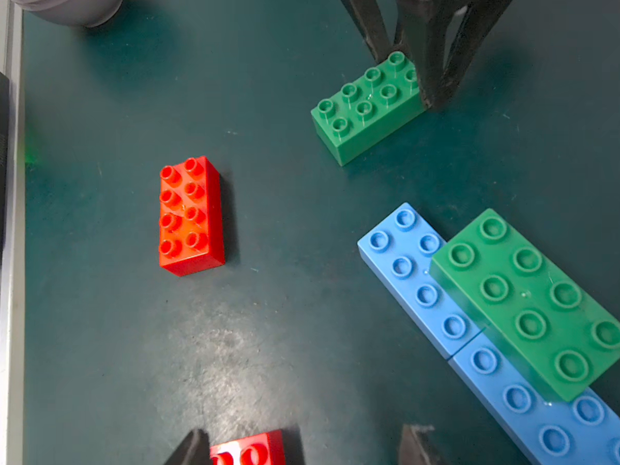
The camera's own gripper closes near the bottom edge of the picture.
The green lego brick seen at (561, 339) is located 4.1 inches from the end effector's fingertips.
